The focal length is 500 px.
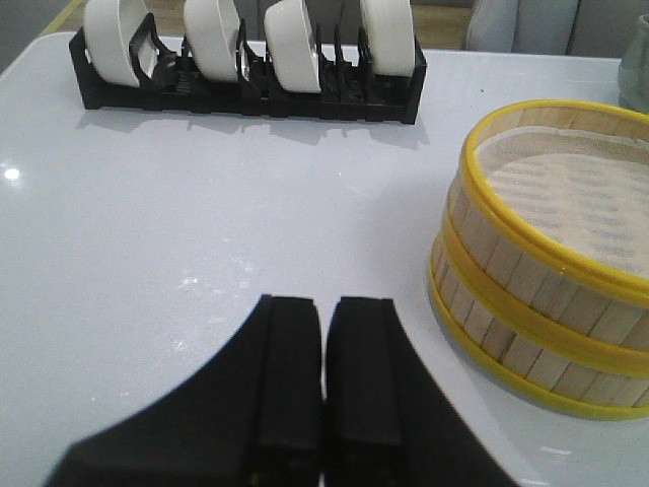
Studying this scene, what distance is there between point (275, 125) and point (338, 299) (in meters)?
0.280

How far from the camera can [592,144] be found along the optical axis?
0.433 m

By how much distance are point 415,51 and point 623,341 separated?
0.414m

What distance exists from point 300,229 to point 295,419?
1.308ft

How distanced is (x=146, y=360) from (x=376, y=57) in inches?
16.44

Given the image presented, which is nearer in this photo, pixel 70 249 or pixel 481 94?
pixel 70 249

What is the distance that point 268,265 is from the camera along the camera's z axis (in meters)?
0.434

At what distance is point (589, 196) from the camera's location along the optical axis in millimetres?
387

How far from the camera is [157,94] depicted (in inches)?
23.43

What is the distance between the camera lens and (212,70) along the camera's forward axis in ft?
1.936

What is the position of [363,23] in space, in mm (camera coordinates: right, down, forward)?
(46, -240, 609)

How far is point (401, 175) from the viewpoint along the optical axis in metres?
0.548

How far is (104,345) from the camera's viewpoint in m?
0.364

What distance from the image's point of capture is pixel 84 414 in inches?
12.84

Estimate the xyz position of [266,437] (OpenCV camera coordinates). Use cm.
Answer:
(-0.8, 3.0, 7.0)

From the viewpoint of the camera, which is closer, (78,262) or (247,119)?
(78,262)

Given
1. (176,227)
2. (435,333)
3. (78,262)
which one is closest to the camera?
(435,333)

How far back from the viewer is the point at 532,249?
0.293 metres

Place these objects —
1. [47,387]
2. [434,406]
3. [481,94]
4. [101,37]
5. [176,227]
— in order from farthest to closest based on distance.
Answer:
[481,94], [101,37], [176,227], [47,387], [434,406]

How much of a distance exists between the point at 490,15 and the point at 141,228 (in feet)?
2.353

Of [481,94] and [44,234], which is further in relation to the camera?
[481,94]

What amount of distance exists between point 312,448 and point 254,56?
65.3 cm

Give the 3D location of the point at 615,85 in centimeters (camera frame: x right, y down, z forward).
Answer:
(43.7, -20.4, 75.7)
